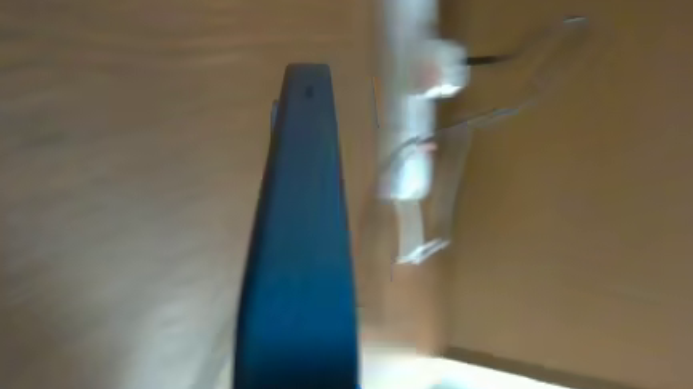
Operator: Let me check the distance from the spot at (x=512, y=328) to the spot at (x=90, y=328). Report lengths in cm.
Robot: 88.6
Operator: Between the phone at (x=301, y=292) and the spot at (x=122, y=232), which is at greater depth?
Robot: spot at (x=122, y=232)
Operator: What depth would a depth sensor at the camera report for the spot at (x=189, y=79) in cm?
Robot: 22.0
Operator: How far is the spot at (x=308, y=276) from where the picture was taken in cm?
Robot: 7.4
